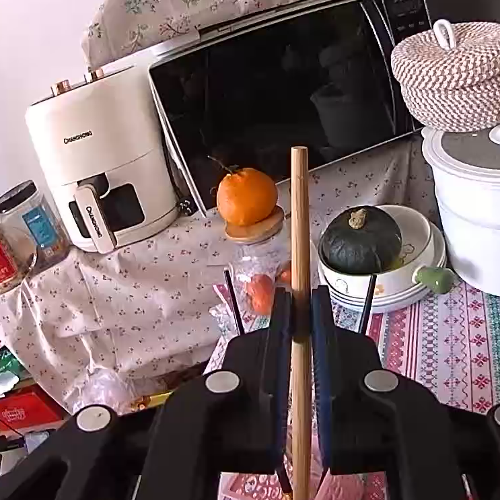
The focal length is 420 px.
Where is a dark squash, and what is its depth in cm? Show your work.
Pixel: (363, 239)
Edges: (321, 240), (401, 240)
Size in pixels = 401 - 321 = 80 px
Physical size: about 10.1 cm
Distance = focal length * physical size / size in pixels = 420 * 10.1 / 80 = 53.0 cm
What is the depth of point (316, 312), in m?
0.11
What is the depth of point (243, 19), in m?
0.56
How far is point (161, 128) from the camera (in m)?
0.72
